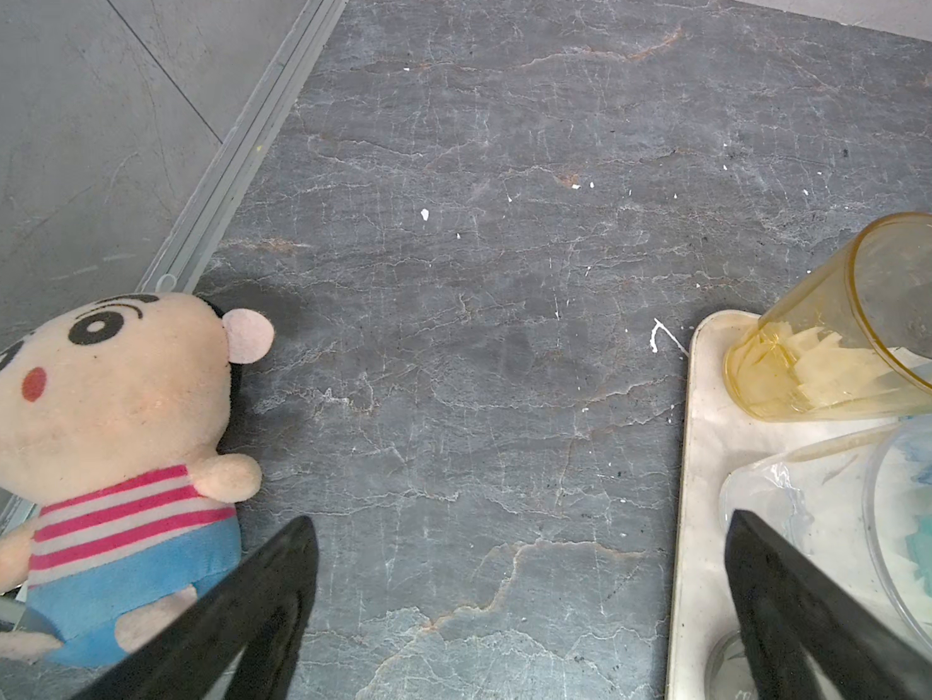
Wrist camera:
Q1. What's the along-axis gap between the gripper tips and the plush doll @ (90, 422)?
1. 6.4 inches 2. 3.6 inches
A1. 2.

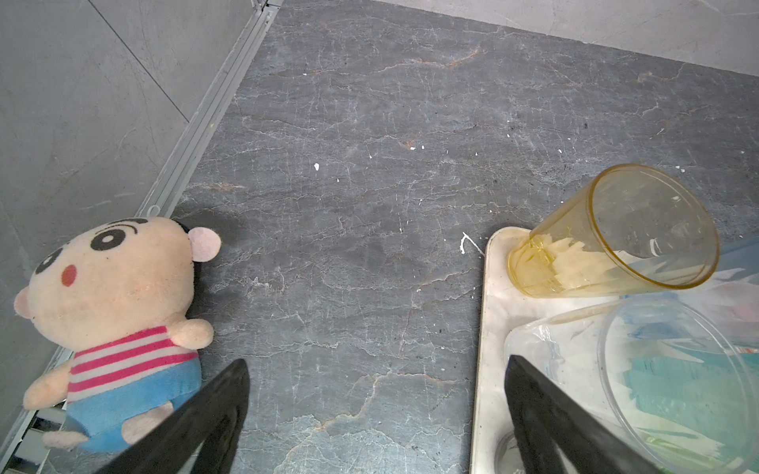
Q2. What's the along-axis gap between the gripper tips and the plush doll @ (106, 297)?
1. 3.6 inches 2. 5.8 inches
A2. 1.

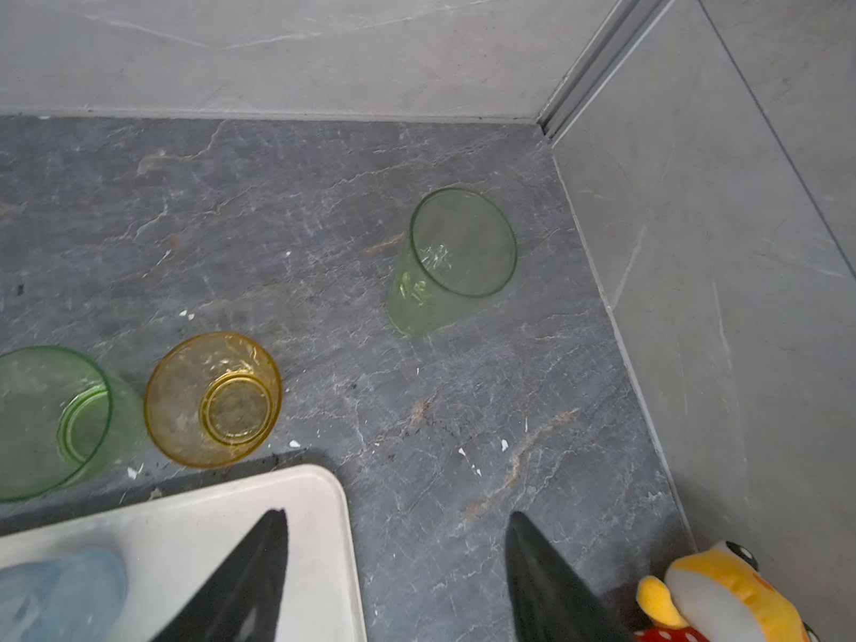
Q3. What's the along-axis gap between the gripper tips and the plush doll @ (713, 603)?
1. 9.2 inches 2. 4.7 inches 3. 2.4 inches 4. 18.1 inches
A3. 2.

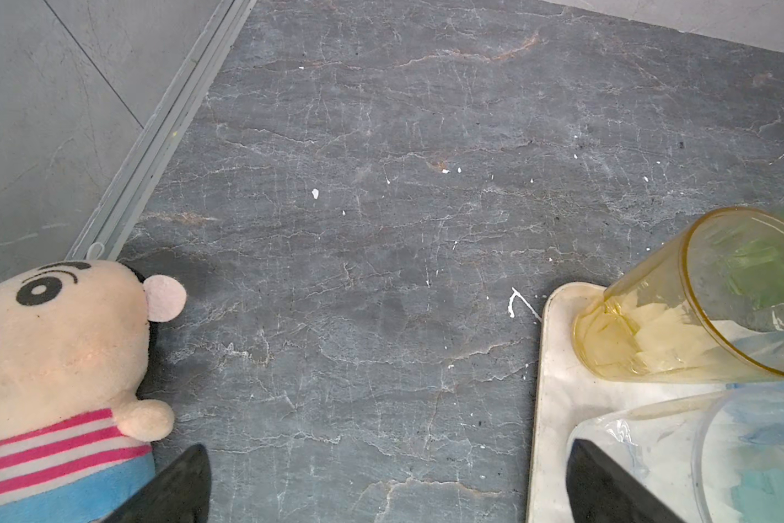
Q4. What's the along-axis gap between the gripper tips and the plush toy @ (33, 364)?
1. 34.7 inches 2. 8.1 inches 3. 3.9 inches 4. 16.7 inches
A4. 3.

